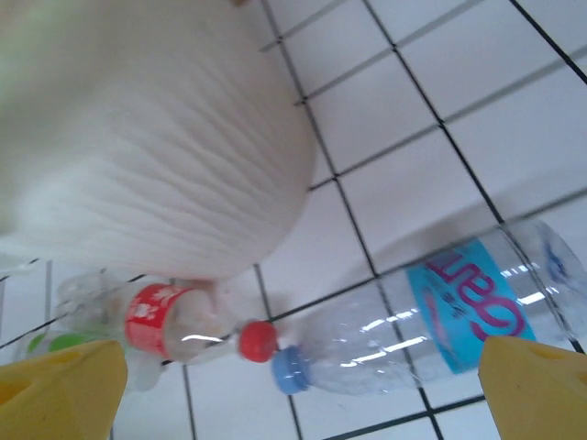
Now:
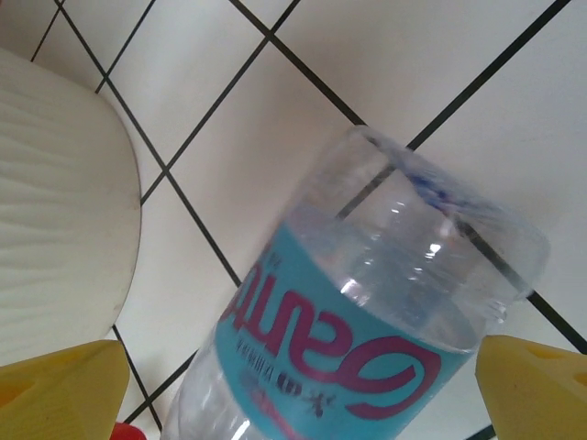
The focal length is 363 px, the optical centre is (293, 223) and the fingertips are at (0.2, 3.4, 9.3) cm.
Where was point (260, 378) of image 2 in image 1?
[433, 288]
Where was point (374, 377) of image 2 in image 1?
[491, 314]
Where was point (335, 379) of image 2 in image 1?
[473, 305]
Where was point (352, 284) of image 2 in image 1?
[507, 272]
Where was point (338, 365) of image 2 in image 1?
[479, 299]
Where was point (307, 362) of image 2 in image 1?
[464, 291]
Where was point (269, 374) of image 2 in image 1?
[438, 288]
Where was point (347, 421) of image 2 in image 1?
[465, 328]
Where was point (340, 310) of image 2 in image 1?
[494, 278]
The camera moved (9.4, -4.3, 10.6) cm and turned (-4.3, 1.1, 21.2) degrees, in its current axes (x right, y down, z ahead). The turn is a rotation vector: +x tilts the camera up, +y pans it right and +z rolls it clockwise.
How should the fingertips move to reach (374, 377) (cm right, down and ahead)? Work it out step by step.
Match in image 1: (491, 314)
Lens distortion: small
Corrected for the turn = (491, 314) rotated by (4.3, -1.1, -21.2) degrees = (495, 211)
Disparity in y = 211 − 377 = -166 px
Pixels from centre = 211 − 223 = -12 px
Depth = (focal length × move down − pixels from centre × move ahead) / disparity = (363 × (-4.3) − (-12) × 10.6) / (-166) = (-1560.9 − (-127.2)) / (-166) = -1433.7 / (-166) = 8.6 cm
Right of the camera = (x − centre x) × depth / focal length = (374 − 293) × 8.6 / 363 = 1.9 cm
Down from the camera = (y − centre y) × depth / focal length = (377 − 223) × 8.6 / 363 = 3.6 cm
From the fingertips = (right, down, depth) − fingertips = (1.9, 3.6, 8.6) − (0.2, 3.4, 9.3) = (1.7, 0.2, -0.7) cm
Between the fingers? yes
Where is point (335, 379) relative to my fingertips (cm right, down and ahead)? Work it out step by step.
Match in image 1: (473, 305)
Lens distortion: small
Corrected for the turn = (473, 305) rotated by (4.3, -1.1, -21.2) degrees = (475, 209)
Disparity in y = 209 − 379 = -170 px
Pixels from centre = 209 − 223 = -14 px
Depth = (focal length × move down − pixels from centre × move ahead) / disparity = (363 × (-4.3) − (-14) × 10.6) / (-170) = (-1560.9 − (-148.4)) / (-170) = -1412.5 / (-170) = 8.3 cm
Right of the camera = (x − centre x) × depth / focal length = (335 − 293) × 8.3 / 363 = 1.0 cm
Down from the camera = (y − centre y) × depth / focal length = (379 − 223) × 8.3 / 363 = 3.6 cm
From the fingertips = (right, down, depth) − fingertips = (1.0, 3.6, 8.3) − (0.2, 3.4, 9.3) = (0.8, 0.2, -1.0) cm
Between the fingers? yes
